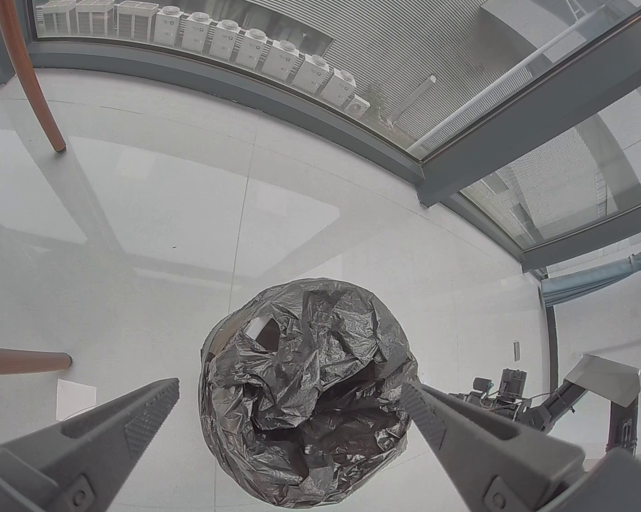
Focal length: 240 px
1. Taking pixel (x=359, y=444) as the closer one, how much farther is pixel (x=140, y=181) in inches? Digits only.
6.1
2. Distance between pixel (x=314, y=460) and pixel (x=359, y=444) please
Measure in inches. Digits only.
2.4
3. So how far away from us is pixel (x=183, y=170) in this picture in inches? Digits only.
16.6
